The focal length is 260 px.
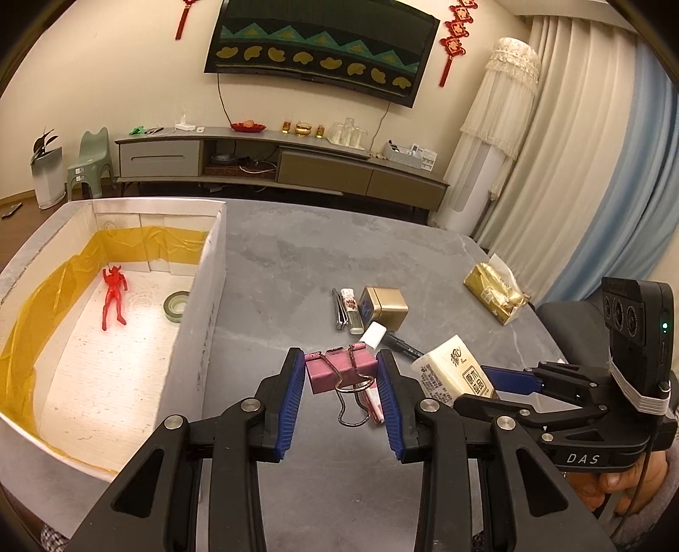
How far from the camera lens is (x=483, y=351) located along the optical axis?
14.50 inches

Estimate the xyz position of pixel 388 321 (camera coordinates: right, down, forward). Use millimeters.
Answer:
(66, 45, 335)

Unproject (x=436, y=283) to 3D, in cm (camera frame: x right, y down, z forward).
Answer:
(19.1, -0.8, 48.4)

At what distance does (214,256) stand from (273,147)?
1620mm

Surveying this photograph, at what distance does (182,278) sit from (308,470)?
0.30 m

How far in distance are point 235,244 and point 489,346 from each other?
1.545 ft

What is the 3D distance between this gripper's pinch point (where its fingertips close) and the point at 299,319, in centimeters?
20.8

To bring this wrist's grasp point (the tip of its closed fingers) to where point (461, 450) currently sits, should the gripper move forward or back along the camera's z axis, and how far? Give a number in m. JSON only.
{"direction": "back", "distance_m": 0.075}

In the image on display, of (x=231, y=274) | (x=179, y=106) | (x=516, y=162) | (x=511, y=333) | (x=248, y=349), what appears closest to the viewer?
(x=248, y=349)

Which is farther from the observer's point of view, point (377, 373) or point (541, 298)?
point (541, 298)

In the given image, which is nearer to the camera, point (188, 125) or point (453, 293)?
point (453, 293)

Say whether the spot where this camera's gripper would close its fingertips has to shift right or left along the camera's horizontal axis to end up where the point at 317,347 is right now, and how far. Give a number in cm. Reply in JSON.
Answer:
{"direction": "left", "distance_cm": 2.5}

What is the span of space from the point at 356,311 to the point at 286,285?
0.11 metres

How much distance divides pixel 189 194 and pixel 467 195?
1913 millimetres

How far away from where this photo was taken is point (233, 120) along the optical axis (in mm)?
1375

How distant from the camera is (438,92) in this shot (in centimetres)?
143.4

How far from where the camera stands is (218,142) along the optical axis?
143.5 cm

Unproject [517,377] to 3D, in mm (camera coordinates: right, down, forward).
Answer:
(140, 70, 160)

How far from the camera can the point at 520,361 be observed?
369 mm

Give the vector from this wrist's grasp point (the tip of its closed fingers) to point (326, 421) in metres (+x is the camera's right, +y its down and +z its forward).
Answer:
(-0.011, 0.100, 0.107)

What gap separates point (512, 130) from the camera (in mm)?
1241

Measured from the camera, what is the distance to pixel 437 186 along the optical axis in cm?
161.3

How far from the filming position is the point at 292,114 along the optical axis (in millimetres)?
1443

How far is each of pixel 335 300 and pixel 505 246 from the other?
1.82m

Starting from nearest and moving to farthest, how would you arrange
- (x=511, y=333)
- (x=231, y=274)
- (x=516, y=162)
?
(x=231, y=274) < (x=511, y=333) < (x=516, y=162)

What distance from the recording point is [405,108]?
1.51 m

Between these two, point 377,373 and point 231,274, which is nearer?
point 377,373
